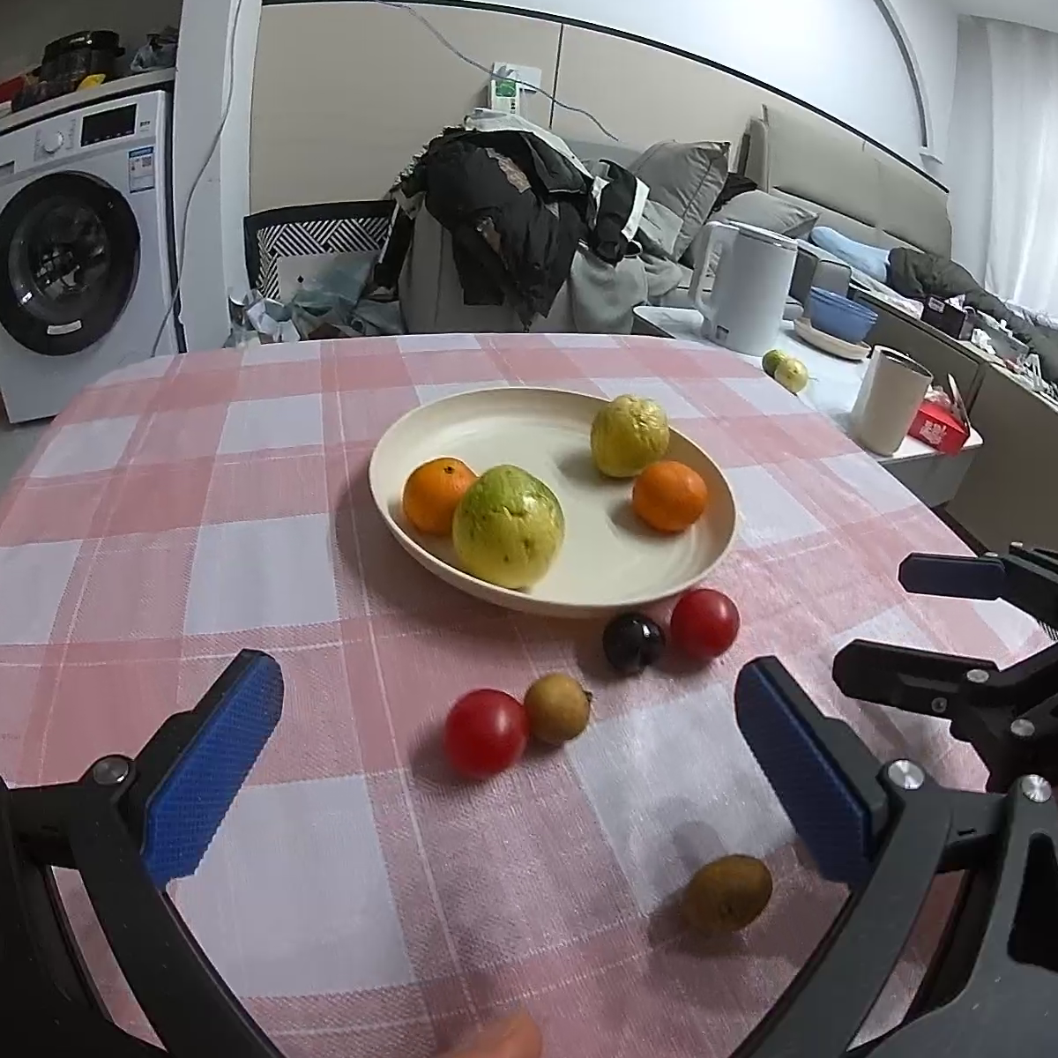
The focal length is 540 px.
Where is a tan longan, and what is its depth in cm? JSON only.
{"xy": [558, 709], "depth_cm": 17.2}
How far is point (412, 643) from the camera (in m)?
0.214
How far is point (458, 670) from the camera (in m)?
0.205
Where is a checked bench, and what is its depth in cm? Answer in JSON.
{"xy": [108, 510], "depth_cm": 24.9}
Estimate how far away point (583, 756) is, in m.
0.179
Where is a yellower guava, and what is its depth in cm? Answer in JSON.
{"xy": [629, 435], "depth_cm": 29.9}
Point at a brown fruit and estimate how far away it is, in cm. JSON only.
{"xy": [726, 891], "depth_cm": 11.7}
